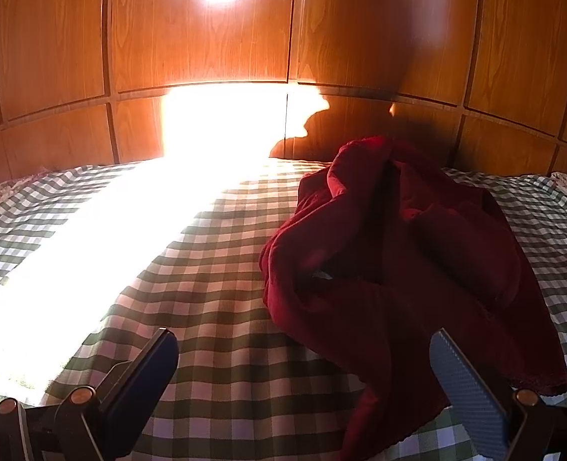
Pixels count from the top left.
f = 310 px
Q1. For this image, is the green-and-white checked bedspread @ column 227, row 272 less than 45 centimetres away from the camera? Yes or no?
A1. Yes.

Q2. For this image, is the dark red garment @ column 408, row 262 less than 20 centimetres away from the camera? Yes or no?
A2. No.

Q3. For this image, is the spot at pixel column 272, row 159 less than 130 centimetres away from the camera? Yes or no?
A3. Yes.

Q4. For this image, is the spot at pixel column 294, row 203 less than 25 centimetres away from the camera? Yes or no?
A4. No.

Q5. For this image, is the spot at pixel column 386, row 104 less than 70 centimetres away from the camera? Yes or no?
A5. Yes.

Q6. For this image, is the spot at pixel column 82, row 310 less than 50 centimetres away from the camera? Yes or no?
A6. Yes.

